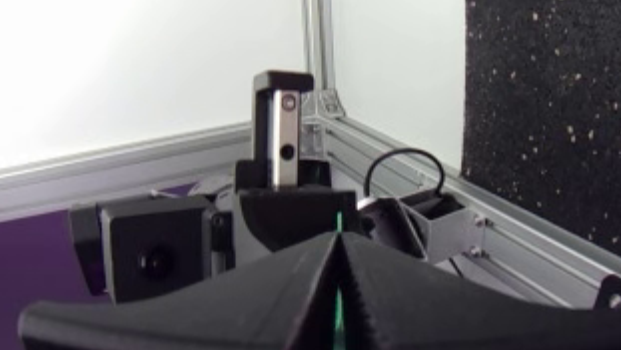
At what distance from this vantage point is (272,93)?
0.597 ft

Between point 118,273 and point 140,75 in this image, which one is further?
point 140,75

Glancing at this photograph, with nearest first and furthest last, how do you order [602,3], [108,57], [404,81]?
1. [602,3]
2. [404,81]
3. [108,57]

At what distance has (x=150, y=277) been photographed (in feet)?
0.619

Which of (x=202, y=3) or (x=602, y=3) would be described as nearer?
(x=602, y=3)

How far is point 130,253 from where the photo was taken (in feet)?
0.605

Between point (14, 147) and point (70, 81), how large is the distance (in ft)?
0.495

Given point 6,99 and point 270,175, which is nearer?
point 270,175

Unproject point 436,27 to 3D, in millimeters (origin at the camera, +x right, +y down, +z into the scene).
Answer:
(149, -174, 504)

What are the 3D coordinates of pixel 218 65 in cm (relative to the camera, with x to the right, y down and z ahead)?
(-15.6, -18.2, 73.7)

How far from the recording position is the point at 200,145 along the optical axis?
726 mm

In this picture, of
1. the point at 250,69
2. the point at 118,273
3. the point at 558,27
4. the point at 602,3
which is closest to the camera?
the point at 118,273

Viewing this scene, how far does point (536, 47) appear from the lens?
0.362m

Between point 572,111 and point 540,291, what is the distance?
0.180 meters

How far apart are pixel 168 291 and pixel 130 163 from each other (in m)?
0.547

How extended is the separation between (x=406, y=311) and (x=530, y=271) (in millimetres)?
410

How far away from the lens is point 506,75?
407 mm

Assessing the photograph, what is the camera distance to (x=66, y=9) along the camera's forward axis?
0.605 metres

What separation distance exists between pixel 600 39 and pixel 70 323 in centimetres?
38.1

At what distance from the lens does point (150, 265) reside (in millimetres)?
188

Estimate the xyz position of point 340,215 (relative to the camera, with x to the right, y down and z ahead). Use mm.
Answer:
(12, 16, 178)

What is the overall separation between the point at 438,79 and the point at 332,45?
0.287 meters

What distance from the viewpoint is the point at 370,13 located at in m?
0.630
